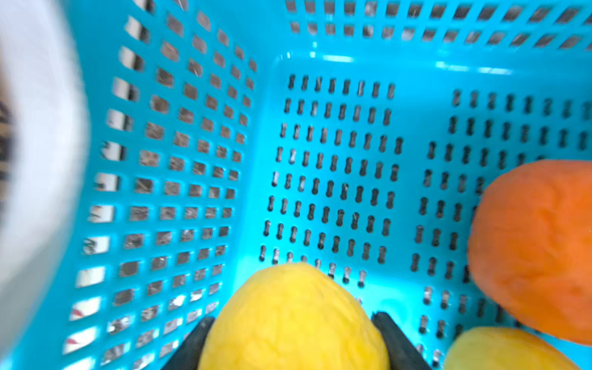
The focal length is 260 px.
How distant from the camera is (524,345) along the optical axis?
109 millimetres

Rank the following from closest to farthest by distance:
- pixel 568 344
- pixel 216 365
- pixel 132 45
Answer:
pixel 216 365 → pixel 132 45 → pixel 568 344

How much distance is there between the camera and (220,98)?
135 mm

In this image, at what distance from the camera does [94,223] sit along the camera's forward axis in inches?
3.56

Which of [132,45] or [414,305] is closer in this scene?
[132,45]

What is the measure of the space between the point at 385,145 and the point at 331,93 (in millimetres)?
46

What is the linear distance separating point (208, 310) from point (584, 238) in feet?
0.556

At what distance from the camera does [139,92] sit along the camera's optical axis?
0.320 feet

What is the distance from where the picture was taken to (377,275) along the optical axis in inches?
6.00

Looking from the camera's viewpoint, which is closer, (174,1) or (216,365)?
(216,365)

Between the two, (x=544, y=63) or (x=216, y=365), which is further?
(x=544, y=63)

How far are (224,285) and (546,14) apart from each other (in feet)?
0.680

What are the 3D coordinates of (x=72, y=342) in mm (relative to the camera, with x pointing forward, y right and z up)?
(94, -80, -53)

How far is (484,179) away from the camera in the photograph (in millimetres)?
144

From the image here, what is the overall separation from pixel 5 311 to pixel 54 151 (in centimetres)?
3.2

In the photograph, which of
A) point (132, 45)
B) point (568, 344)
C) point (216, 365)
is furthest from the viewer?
point (568, 344)

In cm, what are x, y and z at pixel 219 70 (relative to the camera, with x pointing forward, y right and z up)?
(13.2, -3.9, 5.5)

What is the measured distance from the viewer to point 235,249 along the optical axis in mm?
164

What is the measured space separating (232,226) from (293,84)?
9.5 centimetres

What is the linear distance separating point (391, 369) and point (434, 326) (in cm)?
9.0

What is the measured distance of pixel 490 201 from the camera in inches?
4.71

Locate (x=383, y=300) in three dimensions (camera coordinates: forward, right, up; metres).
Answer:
(0.151, 0.050, -0.062)

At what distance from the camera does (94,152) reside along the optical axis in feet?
0.286
